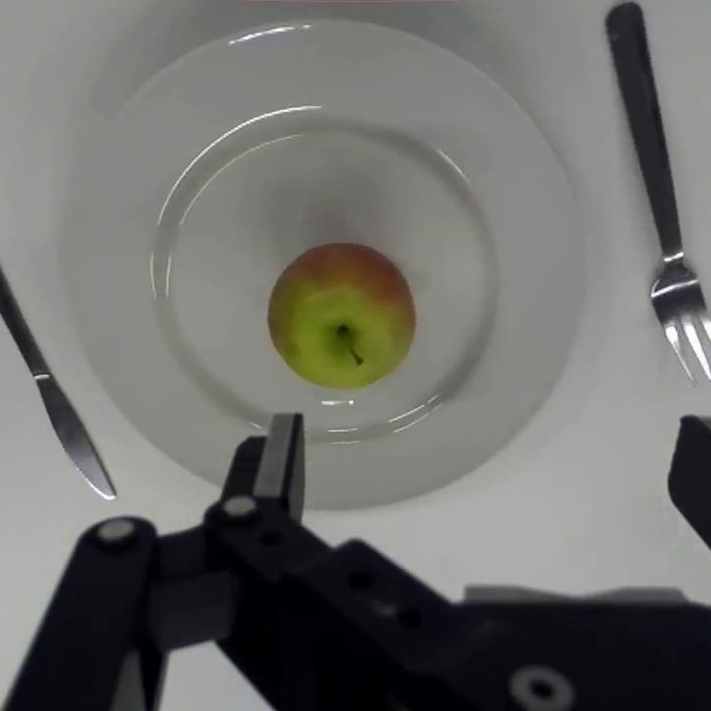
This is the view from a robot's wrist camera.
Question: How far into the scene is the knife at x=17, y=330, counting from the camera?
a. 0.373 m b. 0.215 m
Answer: a.

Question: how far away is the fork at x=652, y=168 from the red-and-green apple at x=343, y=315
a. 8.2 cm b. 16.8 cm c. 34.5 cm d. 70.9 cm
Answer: b.

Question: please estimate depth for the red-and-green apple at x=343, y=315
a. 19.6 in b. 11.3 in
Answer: b.

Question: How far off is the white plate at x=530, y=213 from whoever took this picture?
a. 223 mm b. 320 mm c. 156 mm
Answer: b.

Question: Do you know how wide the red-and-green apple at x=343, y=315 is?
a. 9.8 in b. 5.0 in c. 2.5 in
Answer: c.

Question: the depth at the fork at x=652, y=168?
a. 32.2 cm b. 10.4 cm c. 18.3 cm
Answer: a.

